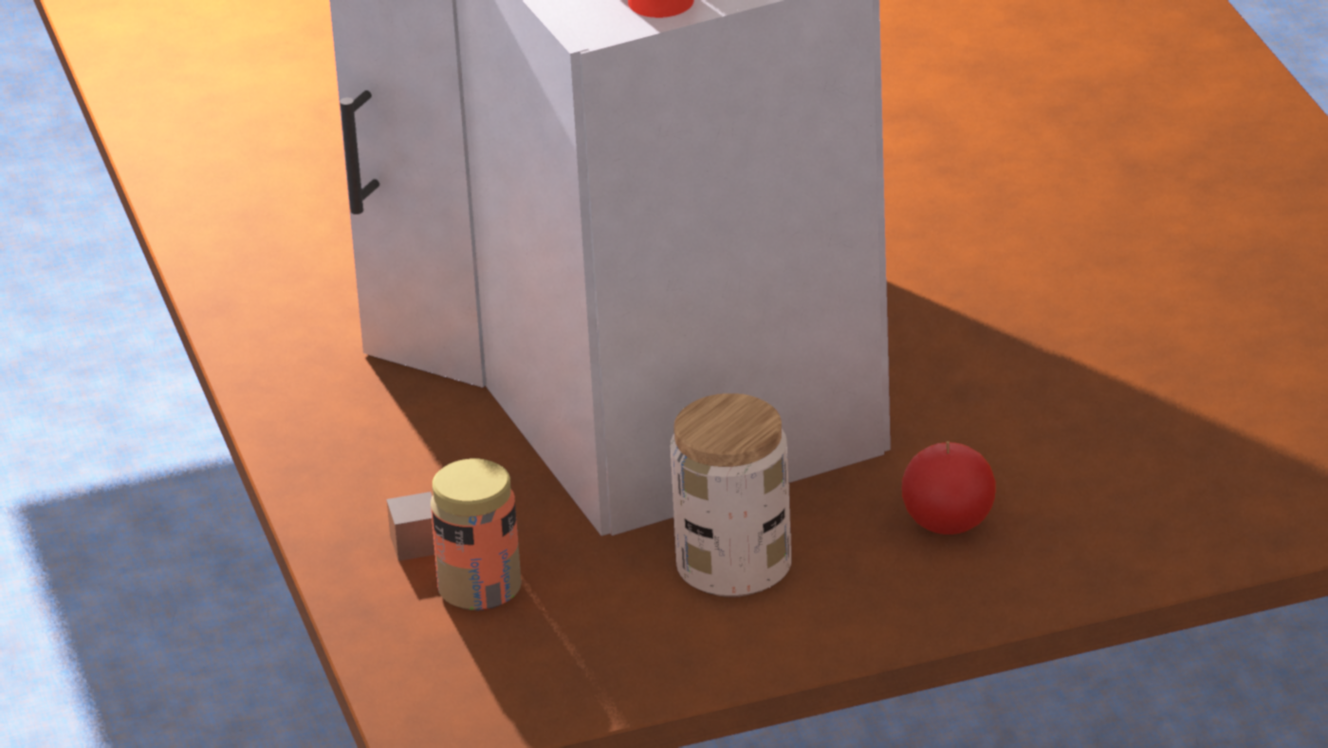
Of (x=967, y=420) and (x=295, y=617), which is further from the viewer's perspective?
(x=295, y=617)

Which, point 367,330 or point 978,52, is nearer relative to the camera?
point 367,330

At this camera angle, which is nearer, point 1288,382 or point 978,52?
point 1288,382

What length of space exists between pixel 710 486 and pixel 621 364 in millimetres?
129

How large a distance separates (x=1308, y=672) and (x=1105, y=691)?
0.692 feet

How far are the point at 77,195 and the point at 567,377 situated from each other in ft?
7.13

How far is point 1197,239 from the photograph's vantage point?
13.690 ft

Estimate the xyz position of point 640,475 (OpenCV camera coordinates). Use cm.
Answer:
(-1.8, 8.0, 383.1)

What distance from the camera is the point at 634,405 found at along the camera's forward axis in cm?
379.3

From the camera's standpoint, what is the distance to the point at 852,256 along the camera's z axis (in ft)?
12.50

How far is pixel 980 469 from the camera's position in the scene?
380.0cm

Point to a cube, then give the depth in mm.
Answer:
[411, 526], 3819 mm

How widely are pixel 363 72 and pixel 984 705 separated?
52.59 inches

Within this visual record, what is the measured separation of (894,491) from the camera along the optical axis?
3882 mm

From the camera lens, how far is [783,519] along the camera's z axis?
3757mm

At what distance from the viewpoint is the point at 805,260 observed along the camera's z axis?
3.79 m

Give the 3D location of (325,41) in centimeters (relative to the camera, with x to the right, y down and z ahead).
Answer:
(-31.5, -31.0, 452.8)

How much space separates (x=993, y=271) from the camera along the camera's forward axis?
4145 millimetres
